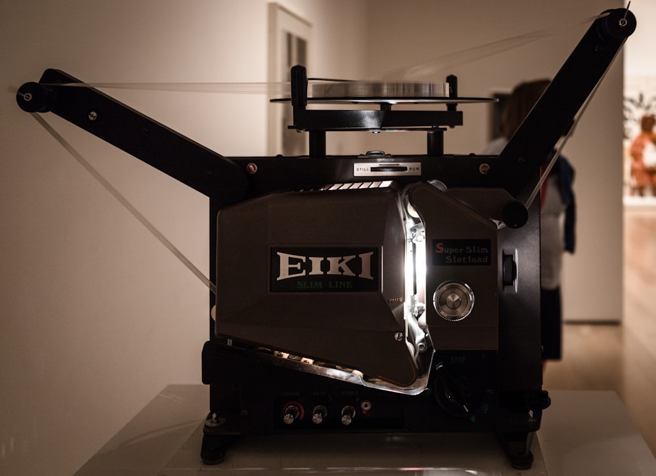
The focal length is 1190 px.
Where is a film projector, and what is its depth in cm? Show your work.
Location: (370, 261)
Opposite edges: (21, 105), (535, 284)
Size in the image = sqrt((535 - 21)**2 + (284 - 105)**2) = 544 px
True size ~ 55.2 cm
Depth = focal length * true size / size in the image = 1190 * 55.2 / 544 = 120.8 cm
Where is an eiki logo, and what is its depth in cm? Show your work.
Location: (323, 269)
Opposite edges: (271, 270), (378, 267)
Size in the image = sqrt((378 - 271)**2 + (270 - 267)**2) = 107 px
True size ~ 10.5 cm
Depth = focal length * true size / size in the image = 1190 * 10.5 / 107 = 116.8 cm
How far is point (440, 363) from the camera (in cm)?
122.9
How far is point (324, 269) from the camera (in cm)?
116.6
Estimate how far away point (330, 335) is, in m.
1.167
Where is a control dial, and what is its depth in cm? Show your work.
Location: (453, 300)
Opposite edges: (433, 298), (473, 303)
Size in the image = sqrt((473 - 433)**2 + (303 - 298)**2) = 40 px
True size ~ 3.9 cm
Depth = focal length * true size / size in the image = 1190 * 3.9 / 40 = 116.0 cm
